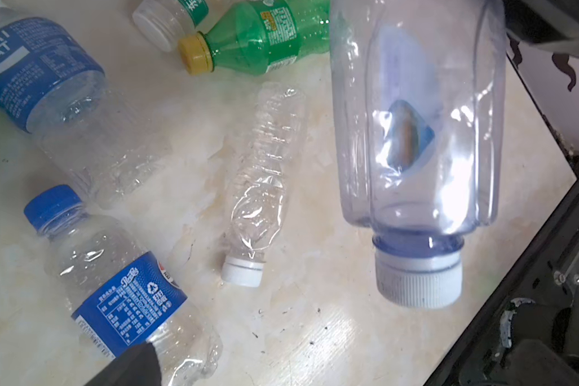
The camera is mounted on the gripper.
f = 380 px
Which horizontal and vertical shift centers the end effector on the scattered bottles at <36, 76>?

183mm left / 21mm up.

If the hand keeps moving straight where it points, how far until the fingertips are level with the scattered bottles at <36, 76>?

About 172mm.

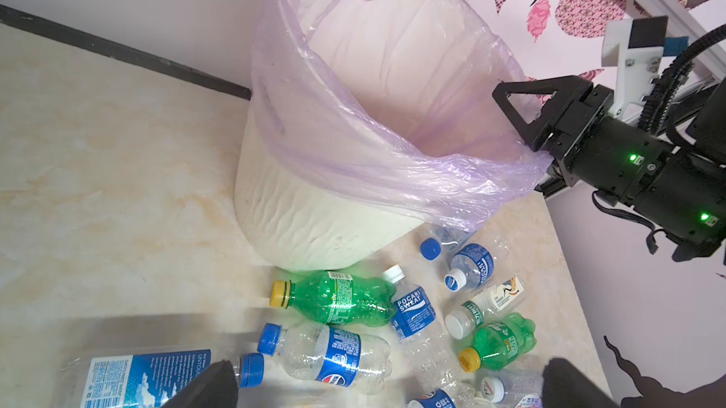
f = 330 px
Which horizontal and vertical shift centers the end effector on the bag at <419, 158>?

24mm right / 11mm up.

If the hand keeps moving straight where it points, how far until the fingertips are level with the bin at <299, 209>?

About 208mm.

